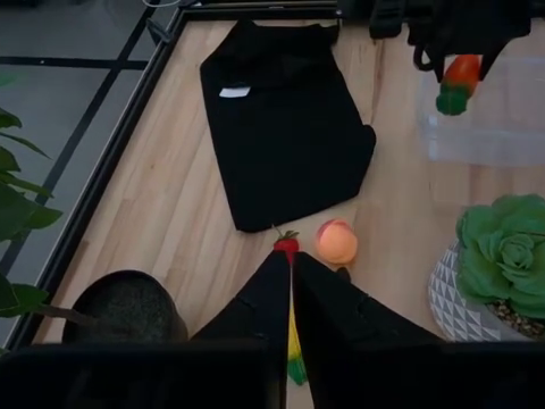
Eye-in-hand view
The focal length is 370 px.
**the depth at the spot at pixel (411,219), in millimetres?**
472 mm

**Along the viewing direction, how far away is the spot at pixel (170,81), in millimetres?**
669 mm

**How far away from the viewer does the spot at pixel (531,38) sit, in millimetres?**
580 mm

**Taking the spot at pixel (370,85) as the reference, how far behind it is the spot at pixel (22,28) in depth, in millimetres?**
1863 mm

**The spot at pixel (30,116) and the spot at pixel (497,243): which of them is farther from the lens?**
the spot at pixel (30,116)

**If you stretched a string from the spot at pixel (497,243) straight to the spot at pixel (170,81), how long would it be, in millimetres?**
582 mm

